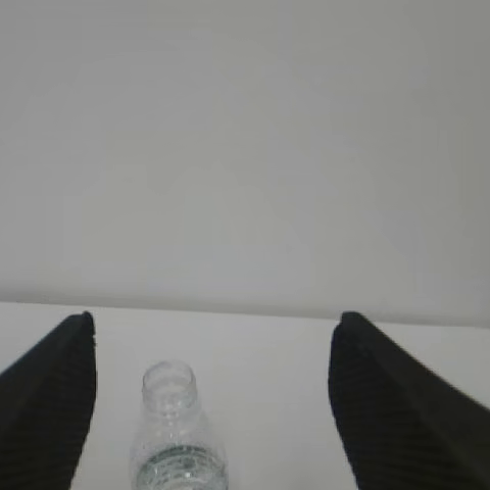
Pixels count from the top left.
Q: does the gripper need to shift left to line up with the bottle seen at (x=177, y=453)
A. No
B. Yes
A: B
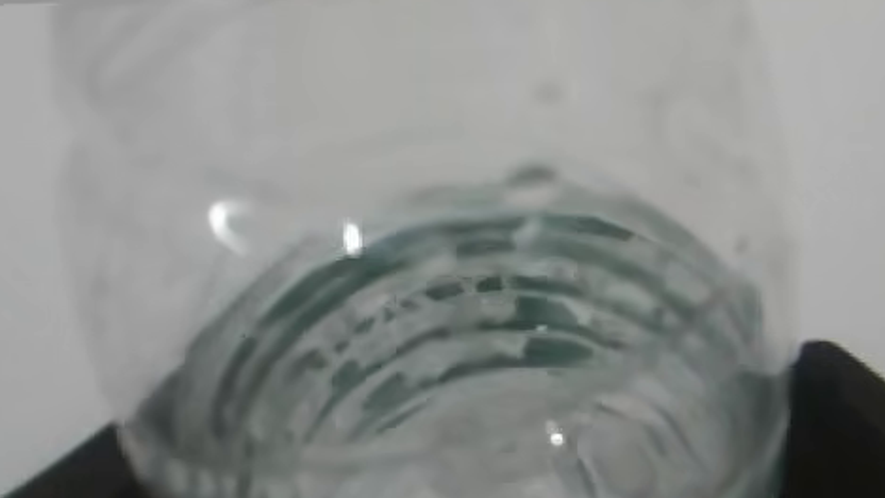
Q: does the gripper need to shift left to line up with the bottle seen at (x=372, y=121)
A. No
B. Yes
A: B
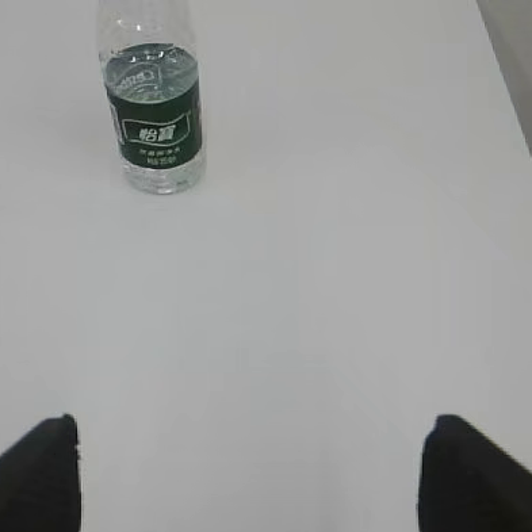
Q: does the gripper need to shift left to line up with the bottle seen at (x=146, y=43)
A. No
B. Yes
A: B
